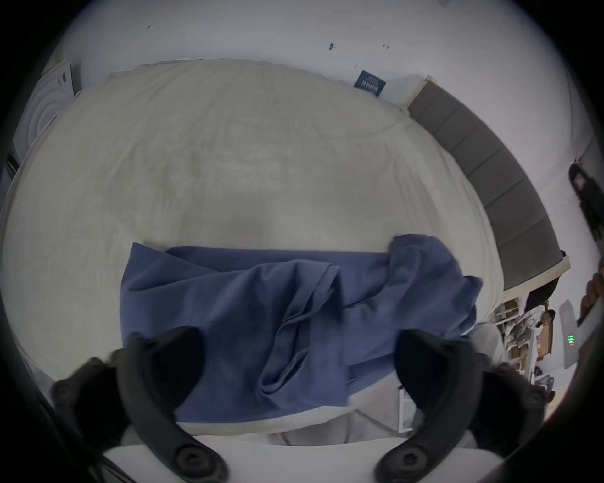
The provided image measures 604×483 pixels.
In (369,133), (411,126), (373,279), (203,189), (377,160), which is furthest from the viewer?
(411,126)

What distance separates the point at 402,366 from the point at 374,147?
1.353 ft

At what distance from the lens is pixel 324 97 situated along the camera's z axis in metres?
0.41

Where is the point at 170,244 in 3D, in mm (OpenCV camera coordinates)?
(-129, 2, 145)

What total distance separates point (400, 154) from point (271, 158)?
1.168 feet

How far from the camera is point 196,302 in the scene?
11.3 cm

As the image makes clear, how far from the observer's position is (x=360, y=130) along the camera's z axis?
36.4 centimetres

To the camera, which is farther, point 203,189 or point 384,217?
point 384,217

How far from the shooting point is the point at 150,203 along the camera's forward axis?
0.15m

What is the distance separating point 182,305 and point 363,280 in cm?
18.4

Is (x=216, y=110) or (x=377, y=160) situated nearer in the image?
(x=216, y=110)

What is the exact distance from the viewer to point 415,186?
34.8 cm

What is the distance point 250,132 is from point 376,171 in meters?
0.23

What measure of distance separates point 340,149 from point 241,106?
212 millimetres

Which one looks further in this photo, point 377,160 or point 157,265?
point 377,160

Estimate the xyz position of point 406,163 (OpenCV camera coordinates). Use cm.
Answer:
(26.7, -20.2, 37.9)

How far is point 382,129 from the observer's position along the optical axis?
42.5 cm

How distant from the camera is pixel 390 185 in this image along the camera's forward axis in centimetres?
30.6

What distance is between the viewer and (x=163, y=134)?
7.31 inches

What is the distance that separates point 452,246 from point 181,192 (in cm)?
50.9

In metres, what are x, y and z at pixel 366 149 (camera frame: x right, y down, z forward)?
(0.135, -0.195, 0.330)

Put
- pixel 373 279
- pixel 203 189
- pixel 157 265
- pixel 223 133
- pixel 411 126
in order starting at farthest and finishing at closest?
pixel 411 126 > pixel 223 133 > pixel 373 279 > pixel 203 189 > pixel 157 265

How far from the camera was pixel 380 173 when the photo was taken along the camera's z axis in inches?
12.23
